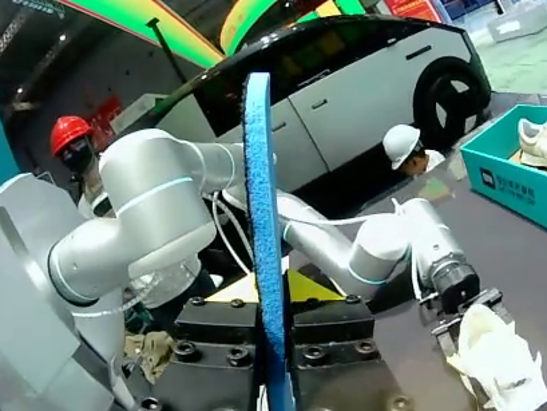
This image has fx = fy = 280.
Work out how far the spot at x=66, y=352 is from the camera's viewpoint.
A. 1.8 ft
B. 0.9 ft
C. 1.3 ft
Answer:
B.
Work out how far the spot at x=359, y=103 is from the camera's viewpoint.
A. 4.2 ft
B. 7.9 ft
Answer:
B.
Work out how far the spot at x=103, y=110 is from the camera's viewpoint.
A. 19.4 ft
B. 42.0 ft
Answer:
A.
Work out how far the spot at x=439, y=113 is from the camera's viewpoint.
A. 61.7 ft
B. 15.8 ft
C. 8.0 ft
D. 31.2 ft
Answer:
C.
Work out how far the spot at x=158, y=267 is from the camera's viewpoint.
A. 1.8 ft
B. 0.7 ft
C. 1.1 ft
D. 0.5 ft
Answer:
C.
